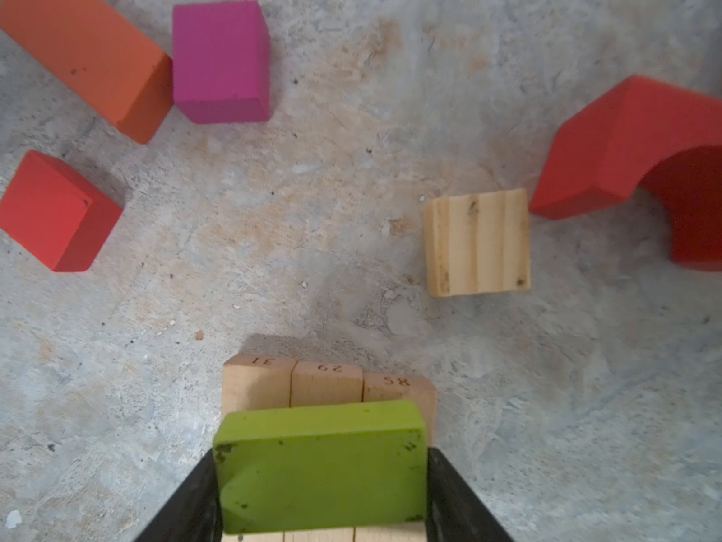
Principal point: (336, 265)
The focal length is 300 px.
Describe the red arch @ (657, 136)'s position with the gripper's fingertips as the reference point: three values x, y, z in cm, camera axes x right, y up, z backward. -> 8.5, 8.7, 1.7
